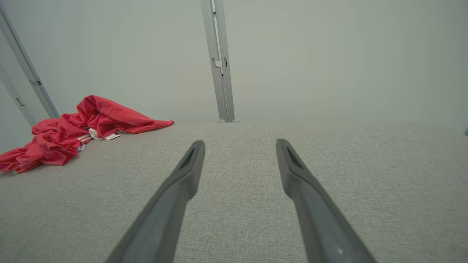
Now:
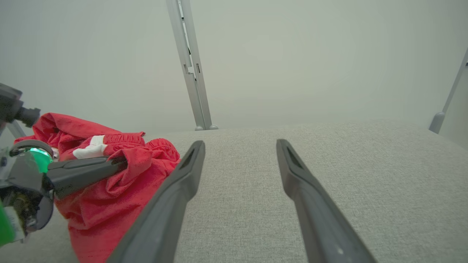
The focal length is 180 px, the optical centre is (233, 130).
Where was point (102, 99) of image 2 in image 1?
[133, 88]
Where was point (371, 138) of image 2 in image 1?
[403, 140]
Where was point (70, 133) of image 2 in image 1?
[108, 116]
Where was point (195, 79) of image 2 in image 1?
[222, 74]
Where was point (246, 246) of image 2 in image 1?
[277, 228]
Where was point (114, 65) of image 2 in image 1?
[147, 56]
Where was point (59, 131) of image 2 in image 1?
[99, 113]
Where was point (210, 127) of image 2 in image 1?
[233, 120]
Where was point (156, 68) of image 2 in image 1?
[185, 61]
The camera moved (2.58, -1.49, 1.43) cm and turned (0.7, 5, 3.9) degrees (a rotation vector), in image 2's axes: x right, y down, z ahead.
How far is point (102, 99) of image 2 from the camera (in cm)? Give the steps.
In image 1: (133, 88)
Lens distortion: small
Without the rotation = (133, 88) rotated by (-0.7, -5, -3.9) degrees = (109, 96)
Parallax in x = 109 - 102 = 7 px, too small to triangulate
Depth by eye ≈ 78.8 cm
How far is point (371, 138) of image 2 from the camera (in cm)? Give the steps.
In image 1: (403, 140)
Lens distortion: too large to triangulate
Depth by eye ≈ 35.2 cm
